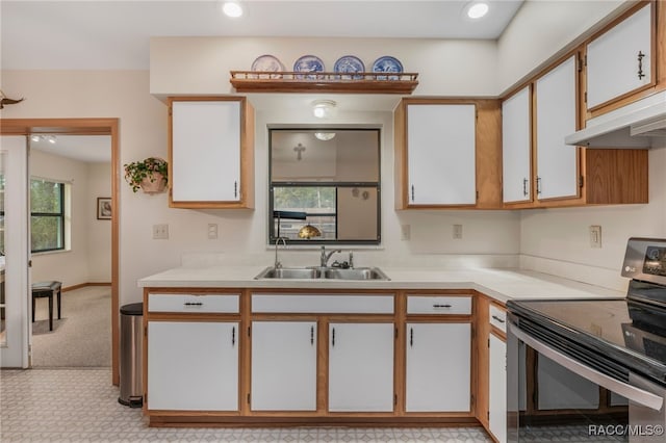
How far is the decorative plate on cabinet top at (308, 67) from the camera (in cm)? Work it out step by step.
Opposite edges: (293, 67), (324, 67)
Real size ≈ 21.1 cm
Size in the image = 324 - 293 = 31 px
Focal length ≈ 350 px
Depth = focal length × real size / size in the image = 350 × 21.1 / 31 = 238.2 cm
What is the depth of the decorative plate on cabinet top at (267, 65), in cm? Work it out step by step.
Opposite edges: (250, 66), (284, 66)
Real size ≈ 22.2 cm
Size in the image = 284 - 250 = 34 px
Depth = focal length × real size / size in the image = 350 × 22.2 / 34 = 228.5 cm
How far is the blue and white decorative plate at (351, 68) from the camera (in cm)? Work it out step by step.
Opposite edges: (333, 68), (365, 68)
Real size ≈ 21.3 cm
Size in the image = 365 - 333 = 32 px
Depth = focal length × real size / size in the image = 350 × 21.3 / 32 = 233.0 cm
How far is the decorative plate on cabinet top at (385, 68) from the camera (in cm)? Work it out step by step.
Opposite edges: (371, 68), (403, 68)
Real size ≈ 21.3 cm
Size in the image = 403 - 371 = 32 px
Depth = focal length × real size / size in the image = 350 × 21.3 / 32 = 233.0 cm
